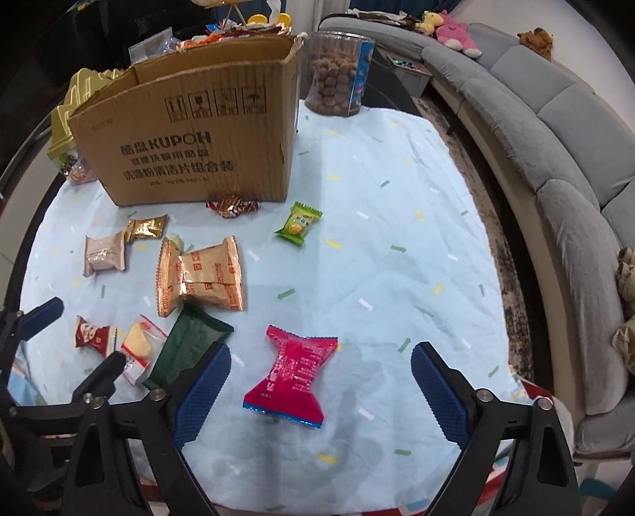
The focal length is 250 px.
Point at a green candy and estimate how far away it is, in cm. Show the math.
Location: (298, 224)
Opposite edges: (288, 216), (308, 229)
Span in pixels = sqrt((308 - 288)**2 + (229 - 216)**2) = 24 px
Physical span ~ 2.3 cm
Distance = focal length * physical span / span in pixels = 250 * 2.3 / 24 = 24.0 cm
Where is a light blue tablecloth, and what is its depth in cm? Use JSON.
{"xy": [397, 238], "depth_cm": 24.2}
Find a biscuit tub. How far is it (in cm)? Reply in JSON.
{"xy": [337, 74], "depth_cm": 27.1}
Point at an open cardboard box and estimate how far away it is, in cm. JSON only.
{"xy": [198, 135], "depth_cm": 16.0}
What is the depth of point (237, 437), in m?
0.153
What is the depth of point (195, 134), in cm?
15.9
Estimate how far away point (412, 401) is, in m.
0.177
